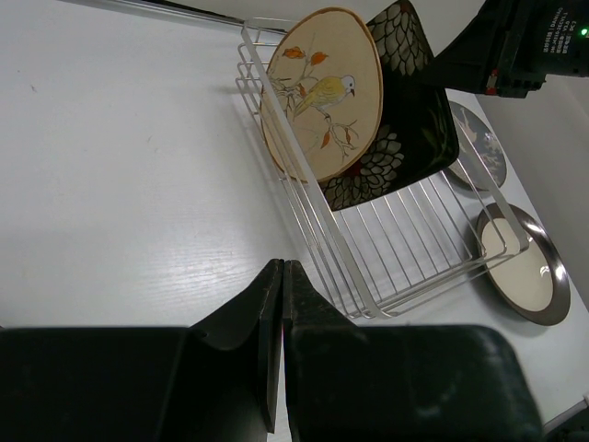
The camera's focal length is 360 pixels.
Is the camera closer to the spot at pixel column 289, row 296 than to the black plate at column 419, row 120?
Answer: Yes.
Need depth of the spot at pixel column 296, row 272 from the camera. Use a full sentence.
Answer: The spot at pixel column 296, row 272 appears at a camera distance of 12.6 cm.
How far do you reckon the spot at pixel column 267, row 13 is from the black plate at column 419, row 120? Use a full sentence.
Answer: A string stretched from the spot at pixel column 267, row 13 to the black plate at column 419, row 120 would measure 40.8 cm.
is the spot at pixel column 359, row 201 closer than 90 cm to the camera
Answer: Yes.
